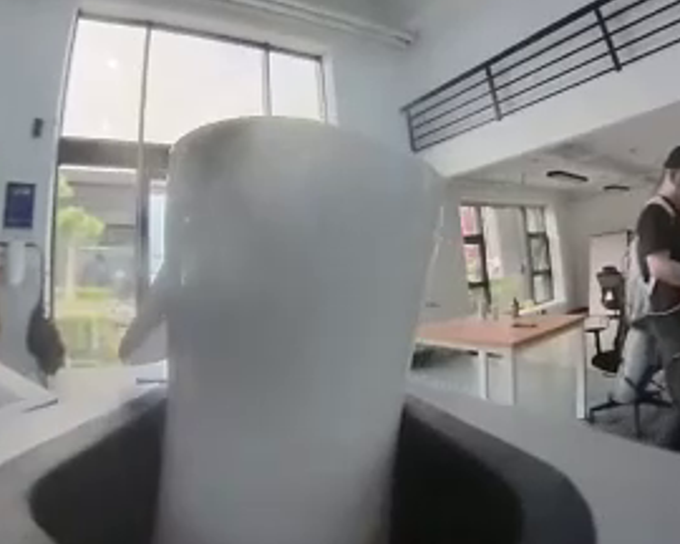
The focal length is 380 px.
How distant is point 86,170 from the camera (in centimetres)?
444.6

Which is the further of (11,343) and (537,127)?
(537,127)

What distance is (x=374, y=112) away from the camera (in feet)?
22.832

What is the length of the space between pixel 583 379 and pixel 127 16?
7668 millimetres

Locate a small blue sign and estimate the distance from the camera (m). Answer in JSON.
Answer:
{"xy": [18, 205], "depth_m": 3.722}

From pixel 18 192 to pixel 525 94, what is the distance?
7353 millimetres

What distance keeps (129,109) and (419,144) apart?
208.79 inches

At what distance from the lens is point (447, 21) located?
6124 millimetres

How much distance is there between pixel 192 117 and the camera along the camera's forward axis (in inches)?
210.84

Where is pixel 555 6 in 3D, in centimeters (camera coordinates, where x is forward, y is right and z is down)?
(448.2, 335.7, -370.3)

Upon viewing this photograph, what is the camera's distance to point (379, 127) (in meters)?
7.011

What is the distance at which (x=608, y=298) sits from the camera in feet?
27.088

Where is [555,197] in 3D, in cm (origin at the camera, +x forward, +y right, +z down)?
(969.5, 586.2, -179.9)

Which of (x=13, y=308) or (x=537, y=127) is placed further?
(x=537, y=127)

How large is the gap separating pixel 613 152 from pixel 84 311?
883.4 cm

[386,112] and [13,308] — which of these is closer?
[13,308]

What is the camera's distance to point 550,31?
4.619m

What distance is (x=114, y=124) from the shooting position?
4617 millimetres
